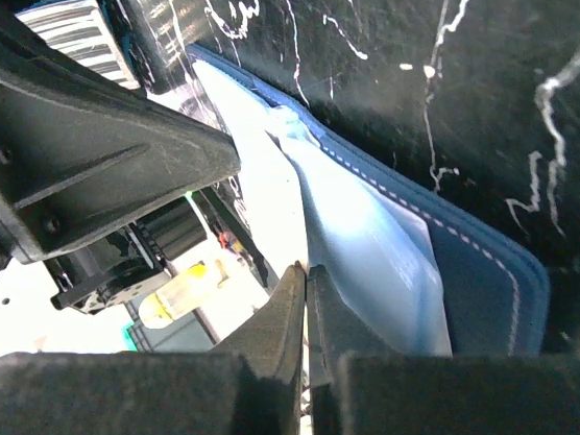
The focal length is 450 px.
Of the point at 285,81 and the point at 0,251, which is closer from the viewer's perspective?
the point at 285,81

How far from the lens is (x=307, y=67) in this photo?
106 mm

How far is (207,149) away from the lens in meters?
0.174

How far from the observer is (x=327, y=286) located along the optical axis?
0.118 m

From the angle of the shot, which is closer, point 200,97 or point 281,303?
point 281,303

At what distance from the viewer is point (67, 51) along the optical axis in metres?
0.283

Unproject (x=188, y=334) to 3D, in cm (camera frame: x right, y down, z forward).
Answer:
(-53.5, 61.9, 242.8)

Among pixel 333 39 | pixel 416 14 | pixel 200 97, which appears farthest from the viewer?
pixel 200 97

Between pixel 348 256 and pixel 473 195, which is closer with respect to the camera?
pixel 473 195

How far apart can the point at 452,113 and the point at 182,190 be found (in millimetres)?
130

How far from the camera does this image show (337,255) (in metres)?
0.122

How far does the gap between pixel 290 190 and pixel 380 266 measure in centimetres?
3.9

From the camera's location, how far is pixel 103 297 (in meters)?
0.388

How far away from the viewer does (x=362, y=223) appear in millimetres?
100

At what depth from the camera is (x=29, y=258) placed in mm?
169

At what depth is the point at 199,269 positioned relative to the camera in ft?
3.031

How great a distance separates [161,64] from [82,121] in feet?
0.385

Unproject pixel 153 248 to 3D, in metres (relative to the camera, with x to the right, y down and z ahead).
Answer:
(-0.124, 0.029, 0.420)

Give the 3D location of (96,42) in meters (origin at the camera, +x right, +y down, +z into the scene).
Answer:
(-0.119, -0.108, 0.283)

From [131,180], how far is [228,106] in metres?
0.047

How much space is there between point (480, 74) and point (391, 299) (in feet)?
0.186

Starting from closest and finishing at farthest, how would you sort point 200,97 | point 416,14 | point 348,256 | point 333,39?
point 416,14 → point 333,39 → point 348,256 → point 200,97

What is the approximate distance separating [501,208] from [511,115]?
0.062 ft
